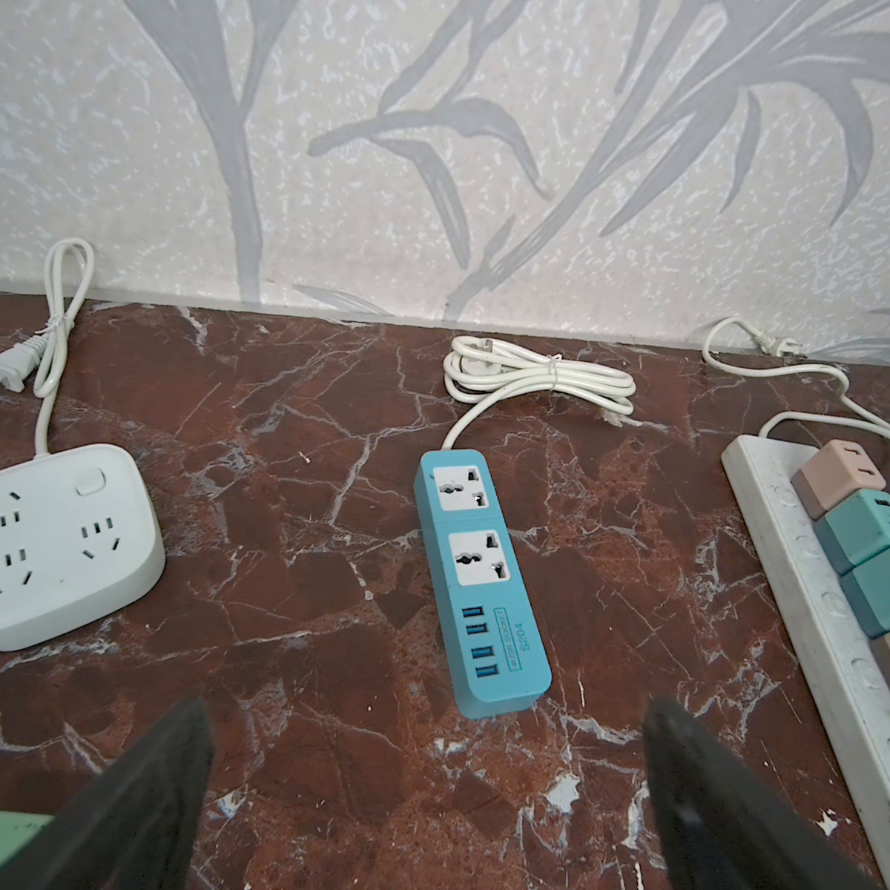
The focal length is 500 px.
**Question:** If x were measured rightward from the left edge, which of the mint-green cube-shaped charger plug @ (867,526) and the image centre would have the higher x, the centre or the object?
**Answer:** The object.

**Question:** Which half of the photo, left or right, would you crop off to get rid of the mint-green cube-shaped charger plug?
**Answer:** Right.

